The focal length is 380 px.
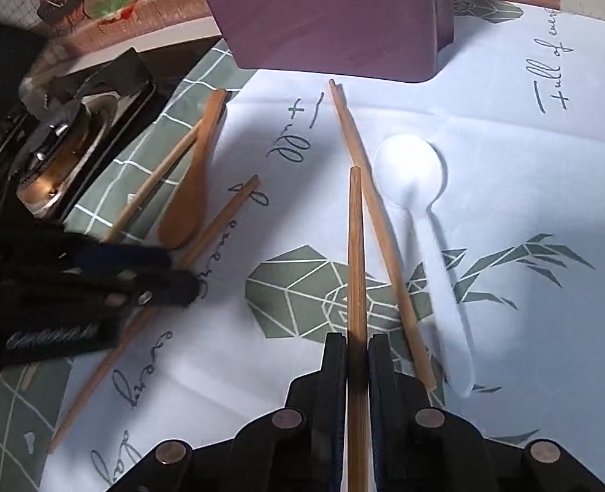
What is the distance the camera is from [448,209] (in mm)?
174

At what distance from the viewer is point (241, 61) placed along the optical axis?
0.297 meters

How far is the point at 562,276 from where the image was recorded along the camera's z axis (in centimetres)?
13.8

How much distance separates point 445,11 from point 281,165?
15.6cm

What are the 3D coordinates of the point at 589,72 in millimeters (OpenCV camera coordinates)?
(199, -127, 190)

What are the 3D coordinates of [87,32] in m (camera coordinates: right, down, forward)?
(-0.412, -0.385, 0.533)

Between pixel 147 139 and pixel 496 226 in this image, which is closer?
pixel 496 226

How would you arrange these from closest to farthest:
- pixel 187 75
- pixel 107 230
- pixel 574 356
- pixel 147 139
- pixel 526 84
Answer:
pixel 574 356 < pixel 526 84 < pixel 107 230 < pixel 147 139 < pixel 187 75

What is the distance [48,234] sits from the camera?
0.159m

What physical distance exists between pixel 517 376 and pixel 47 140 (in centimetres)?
42.9

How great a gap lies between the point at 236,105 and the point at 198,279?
0.144 m

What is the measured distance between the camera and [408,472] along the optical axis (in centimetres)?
6.4

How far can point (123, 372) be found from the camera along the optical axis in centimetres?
18.0

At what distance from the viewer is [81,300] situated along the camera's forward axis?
0.370 ft

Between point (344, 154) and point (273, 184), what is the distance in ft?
0.146

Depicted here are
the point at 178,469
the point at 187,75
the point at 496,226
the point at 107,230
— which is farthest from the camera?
the point at 187,75

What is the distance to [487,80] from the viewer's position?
212 millimetres

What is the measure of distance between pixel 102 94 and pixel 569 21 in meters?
0.490

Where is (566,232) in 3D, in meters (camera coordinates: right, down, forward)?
(0.123, -0.006, 0.146)

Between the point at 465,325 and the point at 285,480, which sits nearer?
the point at 285,480

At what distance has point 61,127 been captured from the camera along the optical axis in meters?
0.325

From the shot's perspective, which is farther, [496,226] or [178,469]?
[496,226]

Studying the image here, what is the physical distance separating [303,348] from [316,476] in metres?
0.098
